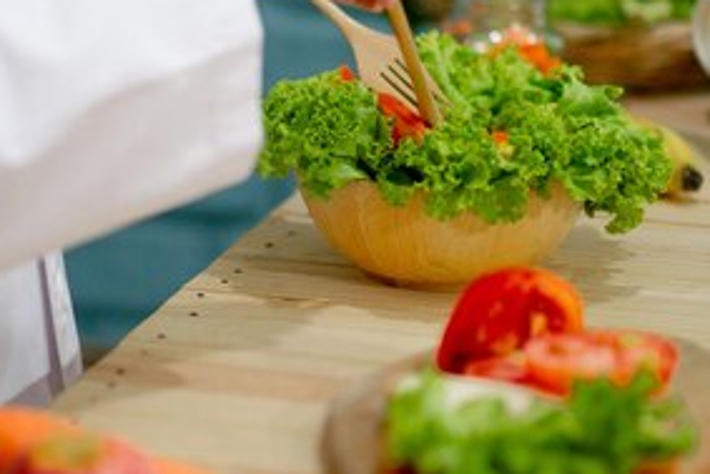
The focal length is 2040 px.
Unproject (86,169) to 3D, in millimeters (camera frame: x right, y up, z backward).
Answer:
(-153, 39, -1161)

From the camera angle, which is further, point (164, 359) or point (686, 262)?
point (686, 262)

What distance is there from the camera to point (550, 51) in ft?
6.65

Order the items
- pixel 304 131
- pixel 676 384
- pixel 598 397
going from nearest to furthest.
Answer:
pixel 598 397, pixel 676 384, pixel 304 131

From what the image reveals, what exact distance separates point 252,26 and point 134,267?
5.93 ft

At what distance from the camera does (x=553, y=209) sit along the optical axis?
4.94ft

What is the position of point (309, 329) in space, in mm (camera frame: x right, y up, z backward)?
(-32, -66, -1455)

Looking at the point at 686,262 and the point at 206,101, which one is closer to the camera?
the point at 206,101

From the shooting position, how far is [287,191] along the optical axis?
116 inches

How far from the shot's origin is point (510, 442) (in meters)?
1.08

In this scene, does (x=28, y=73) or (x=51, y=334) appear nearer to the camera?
(x=28, y=73)

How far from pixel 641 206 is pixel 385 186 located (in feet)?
0.65

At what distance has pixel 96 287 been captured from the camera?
302 cm

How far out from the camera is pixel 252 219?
2963mm

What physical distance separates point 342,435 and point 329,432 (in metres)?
0.02

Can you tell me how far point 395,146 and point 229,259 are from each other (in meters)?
0.19

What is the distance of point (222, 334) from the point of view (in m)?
1.44

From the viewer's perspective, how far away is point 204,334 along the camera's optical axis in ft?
4.70

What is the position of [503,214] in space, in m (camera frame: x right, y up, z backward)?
(0.11, 0.02, -1.47)

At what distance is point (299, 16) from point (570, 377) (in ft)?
5.67

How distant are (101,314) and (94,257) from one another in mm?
91

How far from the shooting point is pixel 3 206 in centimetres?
114

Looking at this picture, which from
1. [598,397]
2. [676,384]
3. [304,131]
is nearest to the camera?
[598,397]
